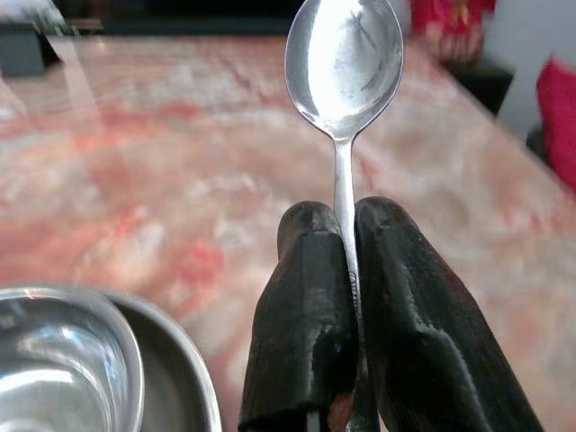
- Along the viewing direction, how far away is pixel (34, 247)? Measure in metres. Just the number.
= 0.28
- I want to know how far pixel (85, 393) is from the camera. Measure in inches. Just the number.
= 7
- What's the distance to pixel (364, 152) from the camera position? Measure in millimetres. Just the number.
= 405
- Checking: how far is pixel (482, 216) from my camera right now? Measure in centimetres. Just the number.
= 33
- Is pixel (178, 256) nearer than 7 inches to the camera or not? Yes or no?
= No
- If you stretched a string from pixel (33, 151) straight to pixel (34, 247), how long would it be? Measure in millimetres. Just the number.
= 158
